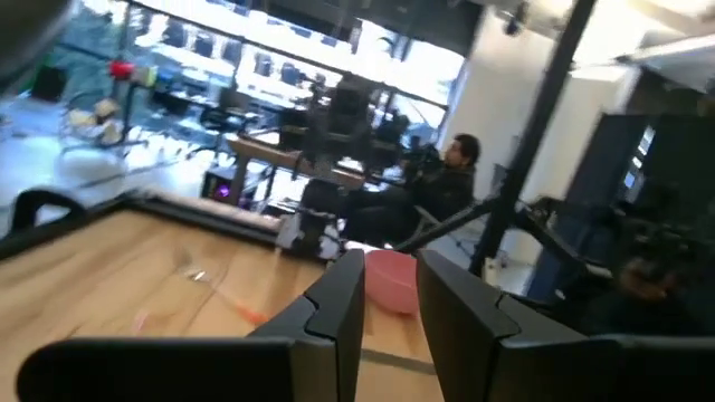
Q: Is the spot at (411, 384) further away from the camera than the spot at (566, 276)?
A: no
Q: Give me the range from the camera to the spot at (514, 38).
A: Depth: 12.6 feet.
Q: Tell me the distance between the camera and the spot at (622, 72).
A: About 10.8 feet.
